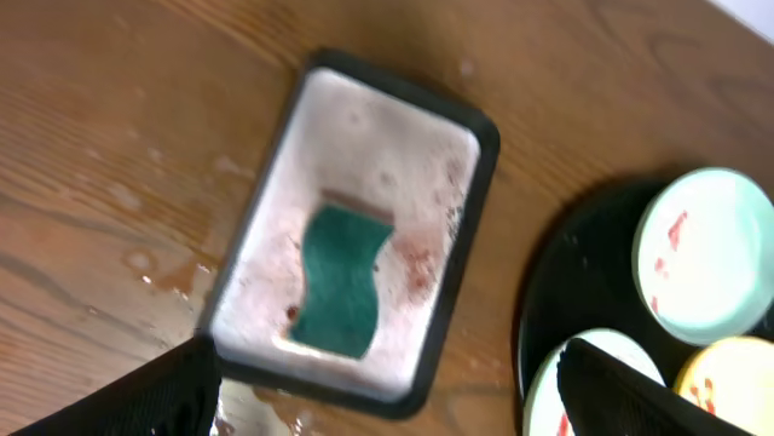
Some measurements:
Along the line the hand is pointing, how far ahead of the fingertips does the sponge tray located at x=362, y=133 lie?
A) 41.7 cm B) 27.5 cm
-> B
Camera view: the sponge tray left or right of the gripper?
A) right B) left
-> B
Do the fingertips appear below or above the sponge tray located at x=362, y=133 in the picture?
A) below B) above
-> A
